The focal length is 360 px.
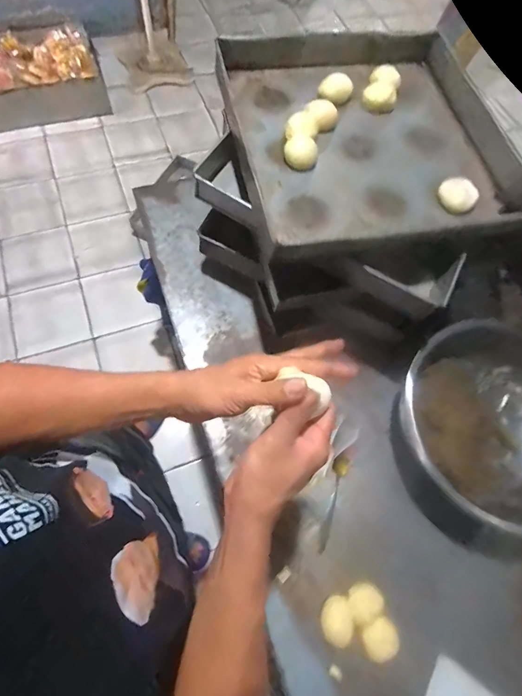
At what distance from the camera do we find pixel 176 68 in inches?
81.10

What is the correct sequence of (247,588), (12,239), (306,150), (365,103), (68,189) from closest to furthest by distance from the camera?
(247,588) < (306,150) < (365,103) < (12,239) < (68,189)

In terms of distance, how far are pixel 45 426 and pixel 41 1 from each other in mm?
2655

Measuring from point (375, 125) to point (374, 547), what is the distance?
0.79 metres

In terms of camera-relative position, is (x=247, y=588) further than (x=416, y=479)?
No

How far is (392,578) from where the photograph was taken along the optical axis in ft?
2.25

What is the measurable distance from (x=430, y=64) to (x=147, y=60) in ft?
6.15

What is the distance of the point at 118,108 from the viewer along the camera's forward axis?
195.9 cm

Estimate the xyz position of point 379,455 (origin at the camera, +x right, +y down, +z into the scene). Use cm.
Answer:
(22.3, 20.4, 73.3)

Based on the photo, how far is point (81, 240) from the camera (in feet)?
5.36

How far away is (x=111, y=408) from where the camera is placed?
343 mm

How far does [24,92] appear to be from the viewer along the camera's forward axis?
173.2 centimetres

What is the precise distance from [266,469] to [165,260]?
0.61 metres

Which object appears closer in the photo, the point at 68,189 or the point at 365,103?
the point at 365,103

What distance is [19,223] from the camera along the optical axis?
163.1 centimetres

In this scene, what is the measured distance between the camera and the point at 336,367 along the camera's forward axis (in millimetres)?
350

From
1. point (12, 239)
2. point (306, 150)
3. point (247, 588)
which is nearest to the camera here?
point (247, 588)

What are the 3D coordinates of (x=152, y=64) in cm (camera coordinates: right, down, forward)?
(-64.2, -167.2, 200.7)

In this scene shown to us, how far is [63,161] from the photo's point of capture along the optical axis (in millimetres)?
1795

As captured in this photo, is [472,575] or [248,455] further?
[472,575]

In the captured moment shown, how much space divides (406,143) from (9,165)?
2.00 metres

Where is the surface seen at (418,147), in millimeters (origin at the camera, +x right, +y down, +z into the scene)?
(286, -372, 682)

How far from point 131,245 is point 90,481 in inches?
59.17
